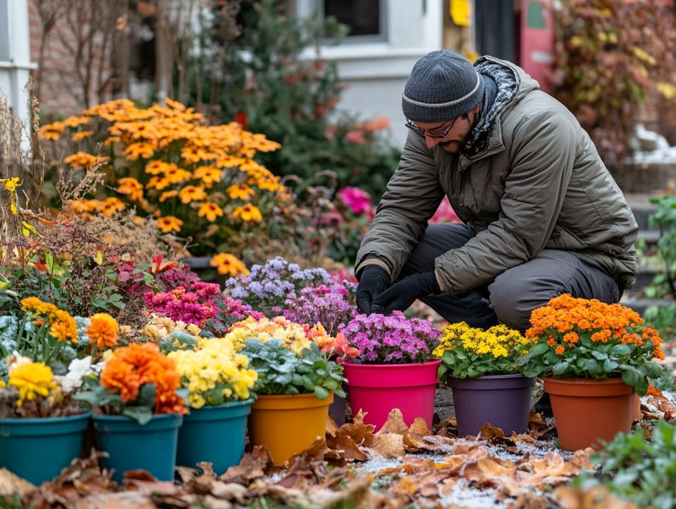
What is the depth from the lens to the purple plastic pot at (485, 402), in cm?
290.0
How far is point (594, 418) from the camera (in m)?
2.71
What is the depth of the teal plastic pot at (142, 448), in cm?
217.2
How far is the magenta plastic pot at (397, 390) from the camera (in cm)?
286.1
